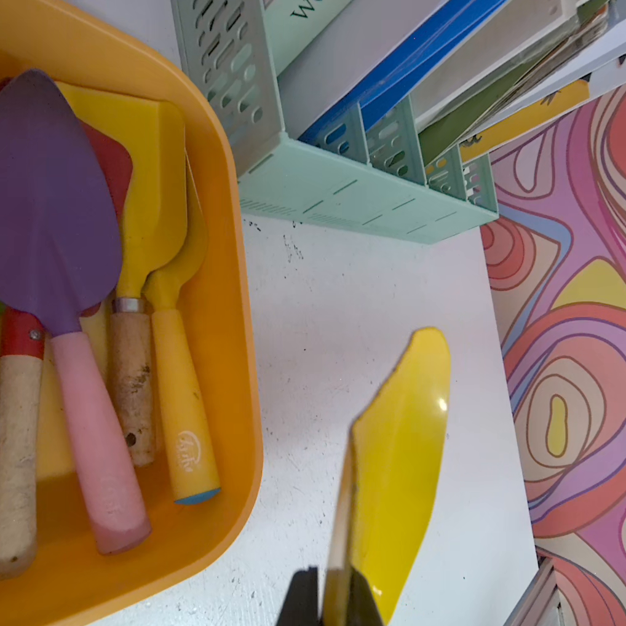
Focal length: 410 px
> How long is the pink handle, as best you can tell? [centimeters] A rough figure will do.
10 cm
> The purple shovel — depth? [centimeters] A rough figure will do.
19 cm
